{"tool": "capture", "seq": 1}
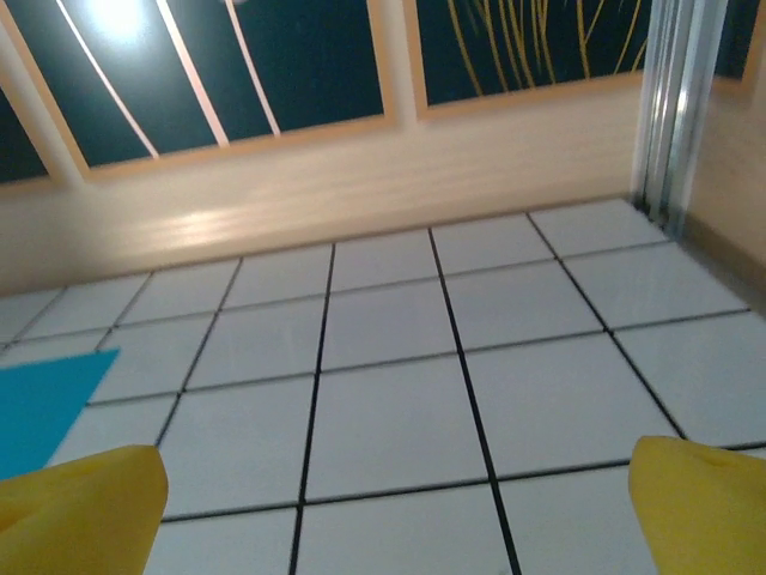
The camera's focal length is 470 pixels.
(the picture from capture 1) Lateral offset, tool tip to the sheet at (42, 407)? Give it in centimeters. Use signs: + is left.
25.4
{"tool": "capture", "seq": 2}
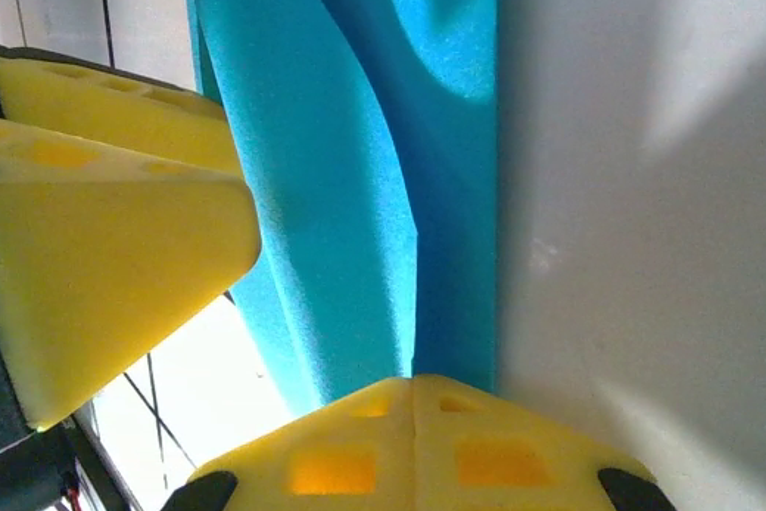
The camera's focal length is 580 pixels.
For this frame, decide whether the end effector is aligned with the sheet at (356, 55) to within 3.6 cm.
nope
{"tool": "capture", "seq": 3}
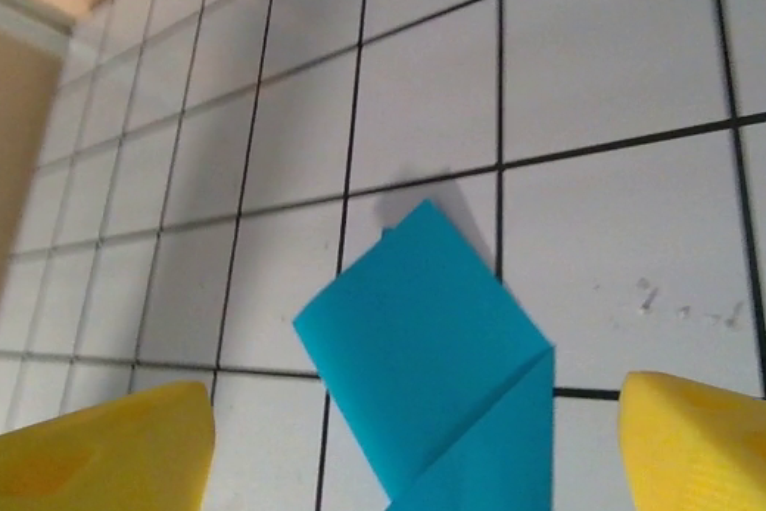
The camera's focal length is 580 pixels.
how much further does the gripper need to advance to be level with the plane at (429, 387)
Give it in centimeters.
12.4
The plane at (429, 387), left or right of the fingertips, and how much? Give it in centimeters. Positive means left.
-1.1
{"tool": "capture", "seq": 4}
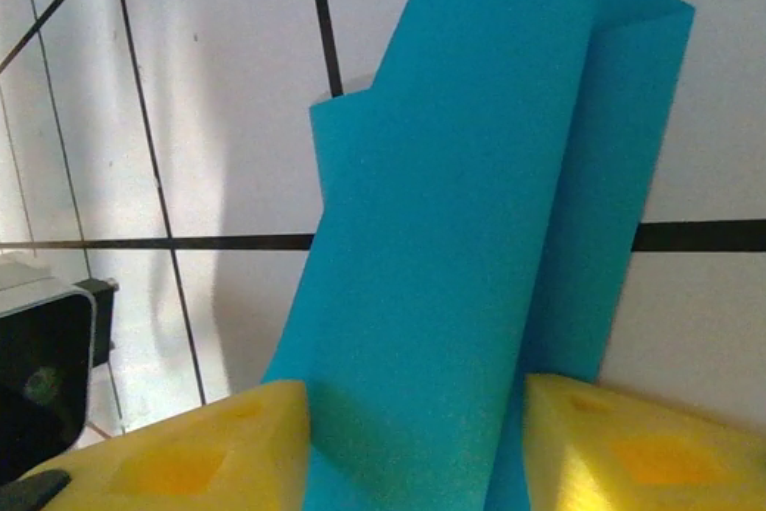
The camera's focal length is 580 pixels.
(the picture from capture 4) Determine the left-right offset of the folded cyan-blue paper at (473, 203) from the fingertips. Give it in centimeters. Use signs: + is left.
-0.8
